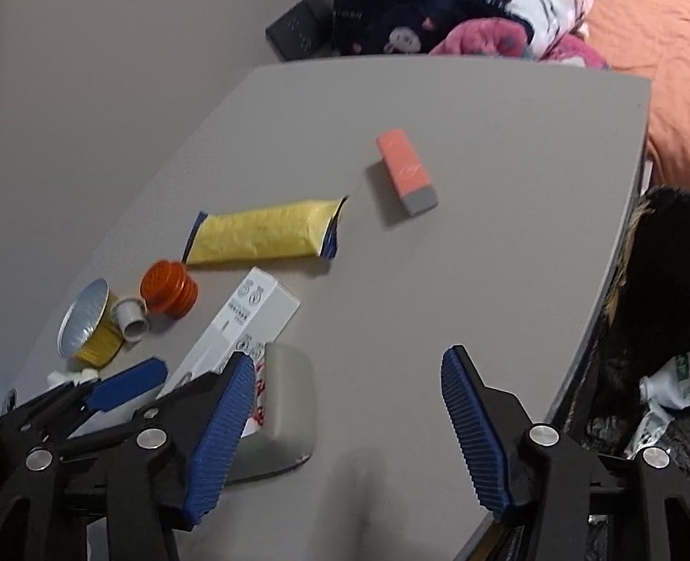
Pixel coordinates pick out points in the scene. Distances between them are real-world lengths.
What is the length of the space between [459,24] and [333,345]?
0.415 meters

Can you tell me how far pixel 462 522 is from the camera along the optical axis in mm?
144

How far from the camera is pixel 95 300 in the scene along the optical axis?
32.5 cm

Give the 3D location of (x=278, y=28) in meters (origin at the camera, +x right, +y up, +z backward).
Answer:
(-0.099, 0.366, -0.502)

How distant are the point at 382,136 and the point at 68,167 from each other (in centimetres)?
37.4

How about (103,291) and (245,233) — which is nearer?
(245,233)

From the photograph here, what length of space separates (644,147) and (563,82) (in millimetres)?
82

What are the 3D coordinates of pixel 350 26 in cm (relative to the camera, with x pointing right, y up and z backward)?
(0.7, 36.0, -49.5)

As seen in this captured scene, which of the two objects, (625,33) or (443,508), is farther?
(625,33)

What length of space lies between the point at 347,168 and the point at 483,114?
0.109m

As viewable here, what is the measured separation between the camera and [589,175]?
0.198 metres

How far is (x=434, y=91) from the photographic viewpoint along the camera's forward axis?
0.980 ft

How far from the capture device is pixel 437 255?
21.9 cm

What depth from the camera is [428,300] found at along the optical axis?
0.682 ft

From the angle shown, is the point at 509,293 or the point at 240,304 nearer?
the point at 509,293

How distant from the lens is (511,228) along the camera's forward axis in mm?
206

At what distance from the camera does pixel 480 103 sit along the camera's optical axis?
268 millimetres

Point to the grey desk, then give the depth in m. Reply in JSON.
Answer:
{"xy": [478, 275], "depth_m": 0.201}
